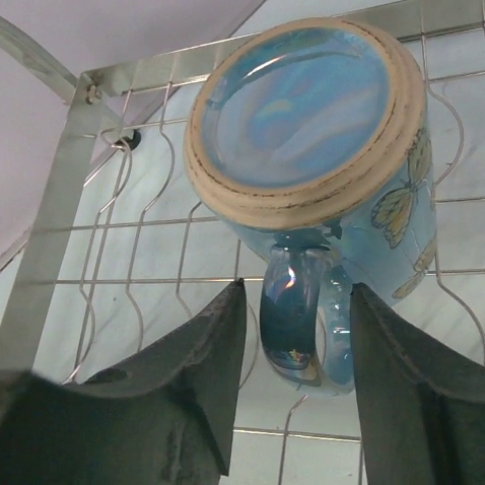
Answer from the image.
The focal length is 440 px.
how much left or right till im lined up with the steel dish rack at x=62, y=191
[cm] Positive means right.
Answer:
-17.3
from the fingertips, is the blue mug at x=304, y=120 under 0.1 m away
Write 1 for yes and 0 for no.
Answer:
1
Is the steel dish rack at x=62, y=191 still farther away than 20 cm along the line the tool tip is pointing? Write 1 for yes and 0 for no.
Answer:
0
